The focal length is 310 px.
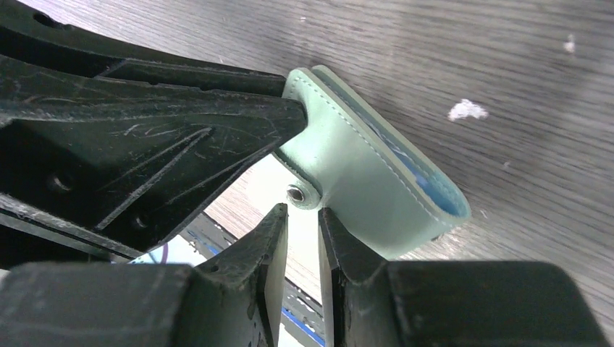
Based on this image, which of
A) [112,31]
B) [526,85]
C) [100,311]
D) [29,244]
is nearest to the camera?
[100,311]

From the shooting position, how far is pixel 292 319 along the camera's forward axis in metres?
0.306

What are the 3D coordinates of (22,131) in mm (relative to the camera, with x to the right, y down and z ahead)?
(-75, -11, 81)

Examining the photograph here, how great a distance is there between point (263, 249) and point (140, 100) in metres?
0.055

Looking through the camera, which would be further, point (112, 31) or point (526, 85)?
point (112, 31)

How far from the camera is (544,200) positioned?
3.51 inches

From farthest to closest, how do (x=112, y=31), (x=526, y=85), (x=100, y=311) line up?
(x=112, y=31)
(x=526, y=85)
(x=100, y=311)

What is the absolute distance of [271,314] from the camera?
9.0 centimetres

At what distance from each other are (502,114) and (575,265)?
5.3 centimetres

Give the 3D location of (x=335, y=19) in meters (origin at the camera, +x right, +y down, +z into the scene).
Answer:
(0.009, -0.051, 0.101)

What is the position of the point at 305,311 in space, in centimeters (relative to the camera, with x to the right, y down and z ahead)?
(-0.3, 11.9, 27.1)

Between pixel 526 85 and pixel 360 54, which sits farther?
pixel 360 54

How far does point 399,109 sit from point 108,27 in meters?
0.223

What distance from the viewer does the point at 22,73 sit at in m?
0.076

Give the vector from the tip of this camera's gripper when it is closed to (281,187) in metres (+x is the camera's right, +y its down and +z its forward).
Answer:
(-0.013, -0.009, 0.030)

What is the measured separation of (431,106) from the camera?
0.096 metres

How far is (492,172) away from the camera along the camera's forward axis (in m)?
0.095

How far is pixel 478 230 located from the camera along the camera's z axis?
0.359ft

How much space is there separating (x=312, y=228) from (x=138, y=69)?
0.122 meters

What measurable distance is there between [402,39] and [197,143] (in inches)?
2.87

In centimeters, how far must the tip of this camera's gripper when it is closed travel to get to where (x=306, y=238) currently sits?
5.3

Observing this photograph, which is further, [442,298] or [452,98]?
[452,98]

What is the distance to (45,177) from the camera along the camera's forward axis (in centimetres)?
8.9

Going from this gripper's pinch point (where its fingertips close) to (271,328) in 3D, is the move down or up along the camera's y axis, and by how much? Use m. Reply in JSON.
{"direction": "down", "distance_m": 0.028}

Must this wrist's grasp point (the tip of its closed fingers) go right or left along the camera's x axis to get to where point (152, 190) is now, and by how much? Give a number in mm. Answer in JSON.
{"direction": "left", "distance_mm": 54}

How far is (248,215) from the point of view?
24.0 centimetres
